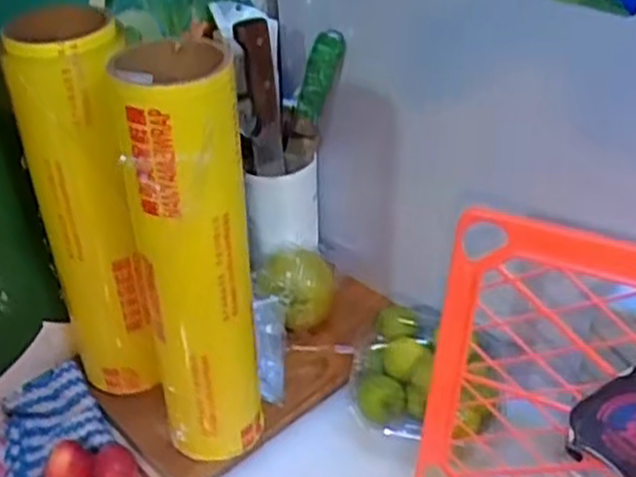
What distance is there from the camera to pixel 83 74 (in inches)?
22.67

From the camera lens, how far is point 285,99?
0.829 m

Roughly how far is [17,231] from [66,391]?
17.0cm

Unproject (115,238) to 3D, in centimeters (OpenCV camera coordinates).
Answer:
(-17.6, 0.0, 66.6)

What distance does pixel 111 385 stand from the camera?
763 millimetres

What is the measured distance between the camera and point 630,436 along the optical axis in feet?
1.873

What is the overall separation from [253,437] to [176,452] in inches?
2.85

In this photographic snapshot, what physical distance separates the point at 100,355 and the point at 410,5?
1.448 ft

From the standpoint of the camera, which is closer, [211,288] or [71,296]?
[211,288]

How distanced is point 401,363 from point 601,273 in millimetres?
248

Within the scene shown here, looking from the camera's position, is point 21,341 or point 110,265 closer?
point 110,265

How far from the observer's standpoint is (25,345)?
2.549 feet

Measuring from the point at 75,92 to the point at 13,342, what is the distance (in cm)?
30.7

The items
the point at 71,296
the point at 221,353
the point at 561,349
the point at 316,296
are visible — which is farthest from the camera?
the point at 316,296

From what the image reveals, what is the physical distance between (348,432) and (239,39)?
38.7 centimetres

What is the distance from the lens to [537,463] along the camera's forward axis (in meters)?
0.615

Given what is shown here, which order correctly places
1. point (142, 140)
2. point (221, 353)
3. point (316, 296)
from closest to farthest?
point (142, 140), point (221, 353), point (316, 296)

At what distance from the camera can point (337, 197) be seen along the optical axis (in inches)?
34.51

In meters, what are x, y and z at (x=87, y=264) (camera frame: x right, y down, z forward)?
(-0.210, 0.024, 0.692)

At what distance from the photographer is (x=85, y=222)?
66.0 centimetres

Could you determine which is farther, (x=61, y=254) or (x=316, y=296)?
(x=316, y=296)

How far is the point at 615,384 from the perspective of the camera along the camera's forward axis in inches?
21.88

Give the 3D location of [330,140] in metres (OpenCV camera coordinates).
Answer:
(0.014, -0.106, 0.838)
